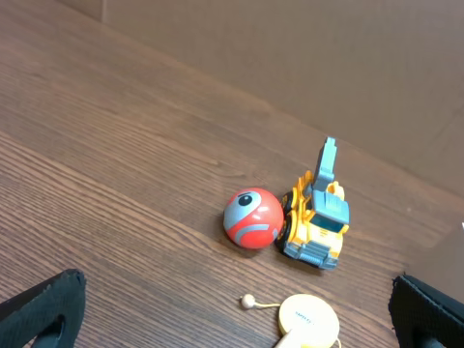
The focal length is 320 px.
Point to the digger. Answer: (x=318, y=217)
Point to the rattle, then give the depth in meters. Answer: (x=305, y=317), 0.263 meters
